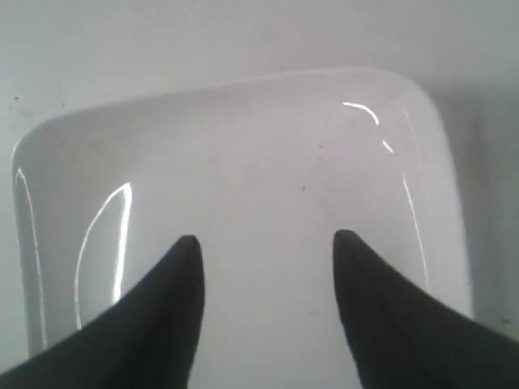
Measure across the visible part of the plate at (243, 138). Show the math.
Actual size ~ 26.1 cm
Edges: (23, 265), (461, 215)
Size in the image = sqrt((461 - 23)**2 + (265 - 215)**2) = 441 px
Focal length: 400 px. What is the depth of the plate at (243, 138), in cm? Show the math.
Depth = focal length * actual size / size in the image = 400 * 26.1 / 441 = 23.7 cm
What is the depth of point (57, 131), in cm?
25.4
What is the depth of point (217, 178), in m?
0.233
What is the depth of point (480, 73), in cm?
20.6
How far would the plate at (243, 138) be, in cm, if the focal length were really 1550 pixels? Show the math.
Depth = focal length * actual size / size in the image = 1550 * 26.1 / 441 = 91.7 cm
